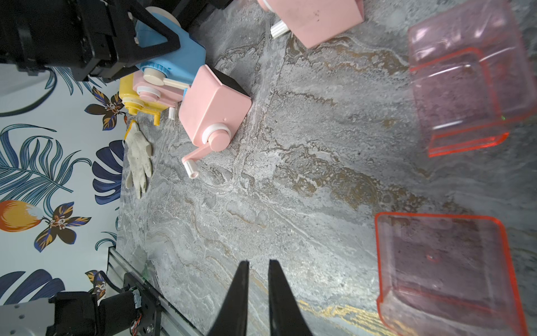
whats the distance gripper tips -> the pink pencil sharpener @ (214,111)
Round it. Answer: 0.17 meters.
